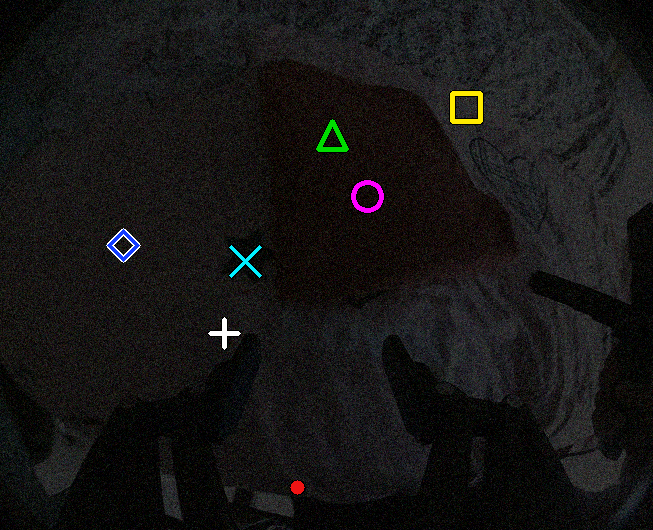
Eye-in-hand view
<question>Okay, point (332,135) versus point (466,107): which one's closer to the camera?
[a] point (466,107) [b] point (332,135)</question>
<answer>b</answer>
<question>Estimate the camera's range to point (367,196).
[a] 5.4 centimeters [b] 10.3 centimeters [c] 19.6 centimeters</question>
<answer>c</answer>
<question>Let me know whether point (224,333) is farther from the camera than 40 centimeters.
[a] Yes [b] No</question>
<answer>b</answer>
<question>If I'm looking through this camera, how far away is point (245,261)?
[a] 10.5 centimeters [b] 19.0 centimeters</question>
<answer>b</answer>
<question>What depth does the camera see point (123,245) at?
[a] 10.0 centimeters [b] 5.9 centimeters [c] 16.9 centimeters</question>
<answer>c</answer>
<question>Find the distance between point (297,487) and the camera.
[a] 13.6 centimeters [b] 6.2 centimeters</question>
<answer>a</answer>
